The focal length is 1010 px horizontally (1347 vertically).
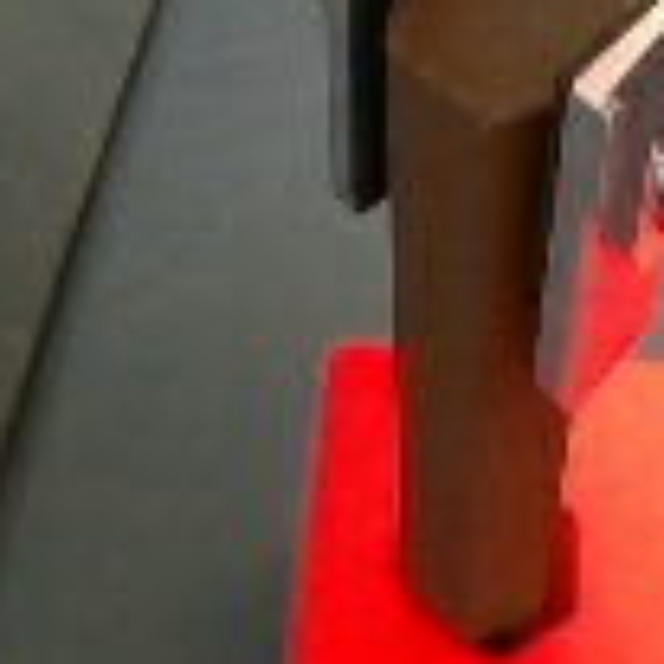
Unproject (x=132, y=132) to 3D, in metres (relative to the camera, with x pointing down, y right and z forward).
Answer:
(-0.052, -0.069, 0.368)

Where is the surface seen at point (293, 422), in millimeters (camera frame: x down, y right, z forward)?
(20, -11, 293)

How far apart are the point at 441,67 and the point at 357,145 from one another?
23 mm

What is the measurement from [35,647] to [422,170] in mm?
173

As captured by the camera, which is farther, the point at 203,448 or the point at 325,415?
the point at 203,448

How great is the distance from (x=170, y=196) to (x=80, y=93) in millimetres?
40

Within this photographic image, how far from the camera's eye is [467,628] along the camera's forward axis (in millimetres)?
185

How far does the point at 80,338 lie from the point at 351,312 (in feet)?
0.272

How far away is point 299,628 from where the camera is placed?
0.201 m

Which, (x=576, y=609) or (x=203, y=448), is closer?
(x=576, y=609)

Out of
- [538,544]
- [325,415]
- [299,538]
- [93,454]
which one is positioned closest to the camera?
[538,544]

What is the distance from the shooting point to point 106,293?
32.6cm

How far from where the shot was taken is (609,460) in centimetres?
21.7

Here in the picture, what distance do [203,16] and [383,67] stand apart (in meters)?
0.272

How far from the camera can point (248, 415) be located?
29.6 cm

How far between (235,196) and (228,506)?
96 mm

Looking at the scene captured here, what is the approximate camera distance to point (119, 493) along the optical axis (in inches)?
11.21

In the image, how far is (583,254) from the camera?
0.117 meters

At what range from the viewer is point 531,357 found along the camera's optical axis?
0.145 meters

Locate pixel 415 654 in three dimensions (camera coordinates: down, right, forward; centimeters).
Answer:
(4.8, 1.7, 19.6)

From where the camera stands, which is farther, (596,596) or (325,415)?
(325,415)

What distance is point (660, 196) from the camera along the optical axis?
0.108 meters

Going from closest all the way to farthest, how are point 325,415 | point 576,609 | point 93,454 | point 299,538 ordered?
point 576,609
point 325,415
point 299,538
point 93,454
